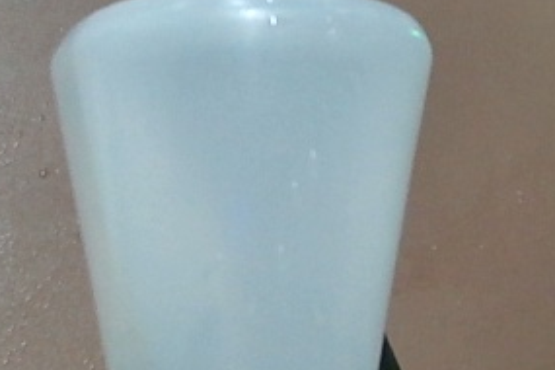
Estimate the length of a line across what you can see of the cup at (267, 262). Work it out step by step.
Real span ≈ 4.9 cm
Opposite edges: (88, 262), (394, 262)
Span in pixels = 394 - 88 = 306 px
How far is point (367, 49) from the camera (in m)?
0.120
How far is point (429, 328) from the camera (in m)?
0.332
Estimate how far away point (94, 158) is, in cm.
11.7
